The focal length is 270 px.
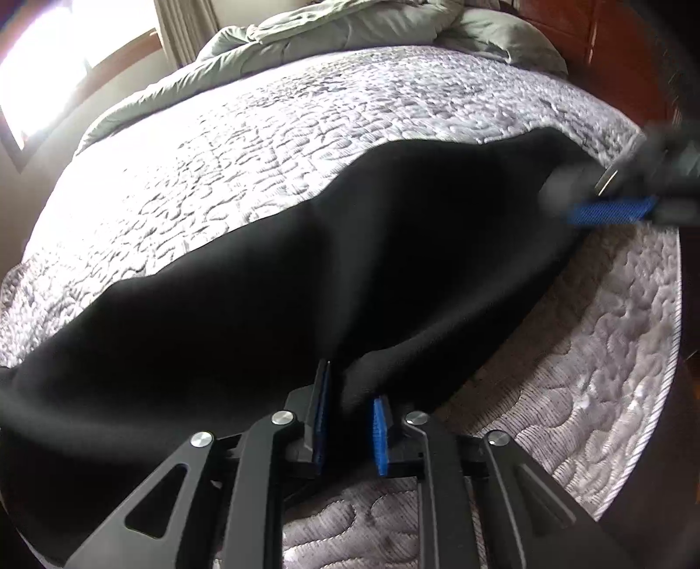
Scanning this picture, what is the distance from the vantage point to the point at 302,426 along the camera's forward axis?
0.247 ft

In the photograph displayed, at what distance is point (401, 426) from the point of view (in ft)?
0.252

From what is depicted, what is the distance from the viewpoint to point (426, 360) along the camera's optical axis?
10.7cm

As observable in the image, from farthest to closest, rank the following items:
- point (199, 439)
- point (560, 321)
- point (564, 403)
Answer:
point (560, 321) > point (564, 403) > point (199, 439)

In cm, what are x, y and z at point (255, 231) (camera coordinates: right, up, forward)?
(-5.5, 3.8, 14.5)

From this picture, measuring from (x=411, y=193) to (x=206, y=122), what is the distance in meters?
0.474

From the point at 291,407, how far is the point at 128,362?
11.2 centimetres

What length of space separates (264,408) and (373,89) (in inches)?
15.94

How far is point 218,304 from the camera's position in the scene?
0.128 metres

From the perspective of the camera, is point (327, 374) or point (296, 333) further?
point (296, 333)

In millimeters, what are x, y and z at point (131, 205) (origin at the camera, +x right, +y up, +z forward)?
(-282, 119, 245)

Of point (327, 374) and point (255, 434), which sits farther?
point (327, 374)

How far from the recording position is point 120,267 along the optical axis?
0.186m

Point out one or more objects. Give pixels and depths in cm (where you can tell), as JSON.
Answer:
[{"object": "blown-out window", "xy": [39, 65]}, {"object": "quilted bed", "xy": [218, 145], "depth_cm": 26.9}]

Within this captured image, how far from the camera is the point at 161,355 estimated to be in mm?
119

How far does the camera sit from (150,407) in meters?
0.113

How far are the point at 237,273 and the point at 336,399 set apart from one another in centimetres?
8.1

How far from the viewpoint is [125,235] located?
212mm
